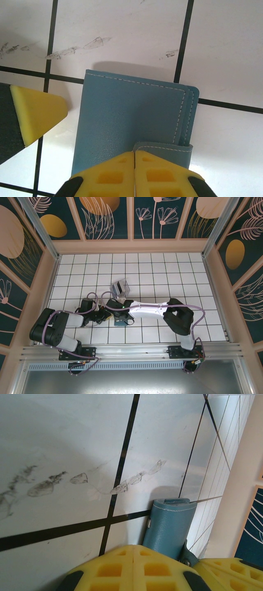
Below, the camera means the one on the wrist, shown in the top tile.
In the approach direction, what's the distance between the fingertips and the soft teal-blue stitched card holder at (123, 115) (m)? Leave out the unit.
0.028
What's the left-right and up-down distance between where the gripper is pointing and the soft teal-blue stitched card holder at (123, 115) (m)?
0.008 left and 0.013 up
